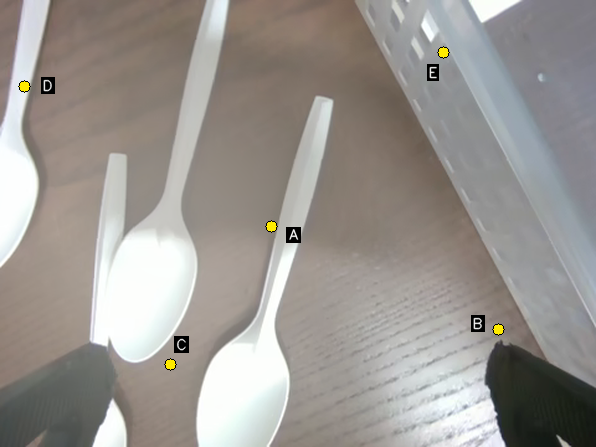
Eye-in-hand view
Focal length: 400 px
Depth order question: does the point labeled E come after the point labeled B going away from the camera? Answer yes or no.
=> no
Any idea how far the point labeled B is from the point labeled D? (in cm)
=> 23.7
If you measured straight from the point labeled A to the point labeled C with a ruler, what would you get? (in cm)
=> 7.9
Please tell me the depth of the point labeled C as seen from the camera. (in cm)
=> 18.3
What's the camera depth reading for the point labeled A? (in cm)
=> 17.9
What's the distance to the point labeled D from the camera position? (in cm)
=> 17.9
